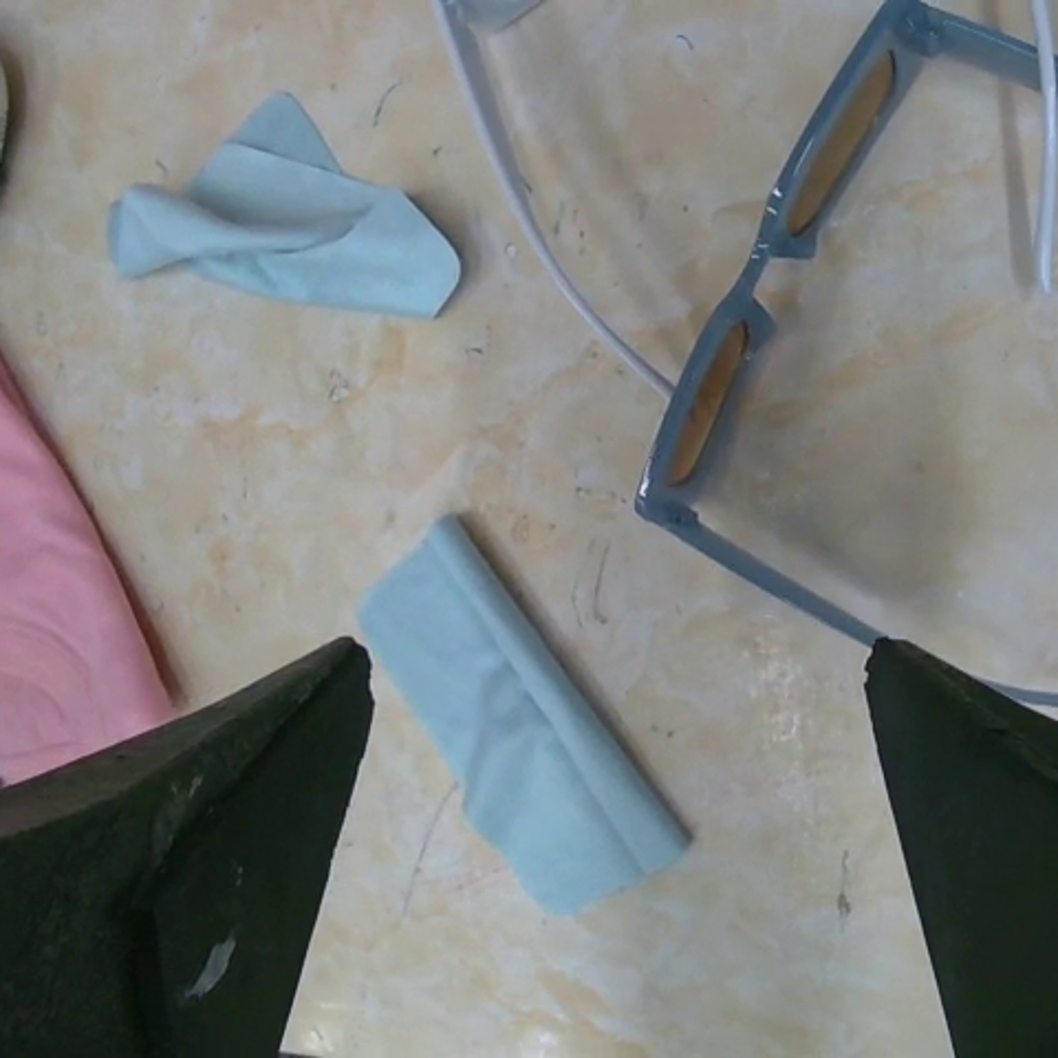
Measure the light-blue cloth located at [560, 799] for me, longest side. The longest visible dimension of the light-blue cloth located at [560, 799] is 5.4 inches.
